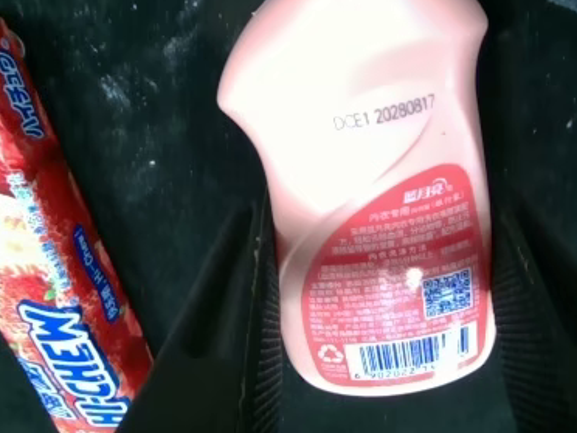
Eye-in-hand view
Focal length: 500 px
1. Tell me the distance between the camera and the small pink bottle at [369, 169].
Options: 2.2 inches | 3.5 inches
3.5 inches
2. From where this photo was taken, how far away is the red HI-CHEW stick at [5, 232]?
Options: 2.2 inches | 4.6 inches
4.6 inches
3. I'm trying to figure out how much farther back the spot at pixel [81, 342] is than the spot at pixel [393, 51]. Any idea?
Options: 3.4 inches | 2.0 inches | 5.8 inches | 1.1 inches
2.0 inches
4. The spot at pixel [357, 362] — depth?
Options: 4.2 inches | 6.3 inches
4.2 inches
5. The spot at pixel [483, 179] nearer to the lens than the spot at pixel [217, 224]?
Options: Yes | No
Yes
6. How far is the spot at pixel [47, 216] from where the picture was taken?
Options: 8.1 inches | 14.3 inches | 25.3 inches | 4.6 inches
4.6 inches
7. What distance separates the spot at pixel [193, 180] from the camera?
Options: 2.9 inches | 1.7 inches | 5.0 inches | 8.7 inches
5.0 inches
